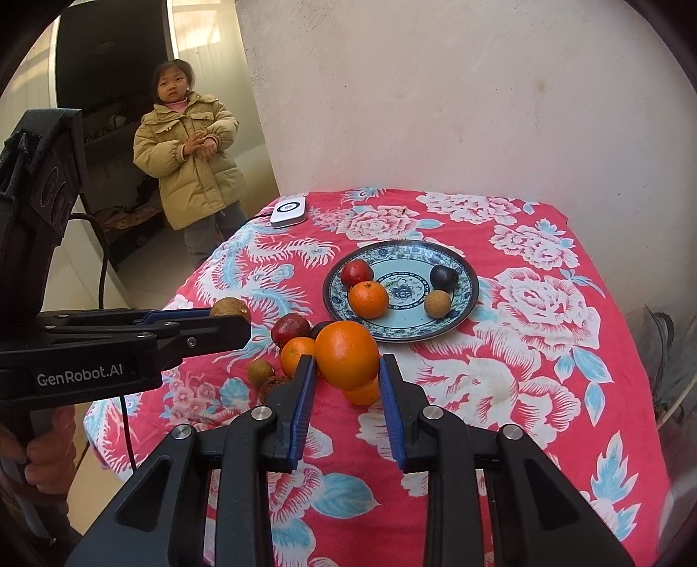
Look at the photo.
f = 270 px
the bench at (545, 393) vs the plate at (466, 305) nearer	the bench
the spot at (290, 122) distance to camera	42.6 centimeters
distance camera to the spot at (420, 368)	19.2 centimeters
